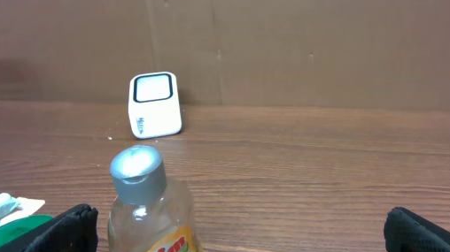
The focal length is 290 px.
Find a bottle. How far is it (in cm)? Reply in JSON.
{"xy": [155, 248], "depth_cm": 18.2}
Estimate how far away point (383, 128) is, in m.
0.525
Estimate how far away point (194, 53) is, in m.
0.617
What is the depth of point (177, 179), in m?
0.418
